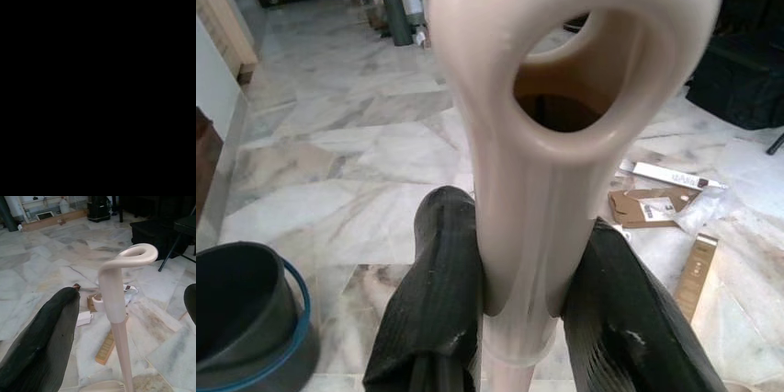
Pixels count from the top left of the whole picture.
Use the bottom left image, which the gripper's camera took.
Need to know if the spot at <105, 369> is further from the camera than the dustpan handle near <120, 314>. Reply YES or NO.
YES
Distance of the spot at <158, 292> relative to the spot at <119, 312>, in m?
1.023 metres
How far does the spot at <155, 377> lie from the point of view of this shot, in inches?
28.3 inches
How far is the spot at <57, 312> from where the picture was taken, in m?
0.071 metres
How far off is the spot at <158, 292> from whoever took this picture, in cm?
110.3 centimetres
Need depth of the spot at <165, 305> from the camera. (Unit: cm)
101.1 centimetres
